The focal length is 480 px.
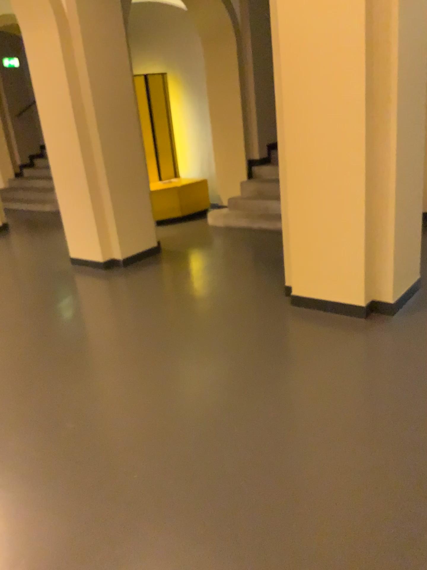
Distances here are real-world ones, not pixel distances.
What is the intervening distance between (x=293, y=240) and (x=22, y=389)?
2003mm

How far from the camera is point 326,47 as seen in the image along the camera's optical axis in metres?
2.78

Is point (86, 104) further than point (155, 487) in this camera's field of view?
Yes

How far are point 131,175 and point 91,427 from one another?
2.96m

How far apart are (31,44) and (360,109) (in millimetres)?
3172

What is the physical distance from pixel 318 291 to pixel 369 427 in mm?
1341

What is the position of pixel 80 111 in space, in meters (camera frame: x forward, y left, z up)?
(4.43, 1.22, 1.54)

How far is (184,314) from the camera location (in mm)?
3584

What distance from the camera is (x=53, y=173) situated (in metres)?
4.86

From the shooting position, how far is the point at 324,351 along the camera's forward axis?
2.83 metres

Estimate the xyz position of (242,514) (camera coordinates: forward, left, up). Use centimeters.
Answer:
(176, -11, -87)

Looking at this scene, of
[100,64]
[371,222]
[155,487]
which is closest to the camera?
[155,487]

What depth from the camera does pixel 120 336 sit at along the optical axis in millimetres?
3322

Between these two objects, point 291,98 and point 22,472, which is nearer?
point 22,472

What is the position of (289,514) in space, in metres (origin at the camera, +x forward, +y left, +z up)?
(1.74, -0.28, -0.86)

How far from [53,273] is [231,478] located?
3.49 m

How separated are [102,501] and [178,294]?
2235 mm

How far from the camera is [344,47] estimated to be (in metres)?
2.72

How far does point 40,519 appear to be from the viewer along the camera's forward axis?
1.84 metres

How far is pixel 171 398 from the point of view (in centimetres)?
254

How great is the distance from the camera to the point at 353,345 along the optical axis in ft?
9.41

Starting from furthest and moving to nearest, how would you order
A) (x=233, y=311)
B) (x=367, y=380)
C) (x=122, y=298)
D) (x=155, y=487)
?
(x=122, y=298), (x=233, y=311), (x=367, y=380), (x=155, y=487)

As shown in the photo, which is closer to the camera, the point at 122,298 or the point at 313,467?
the point at 313,467
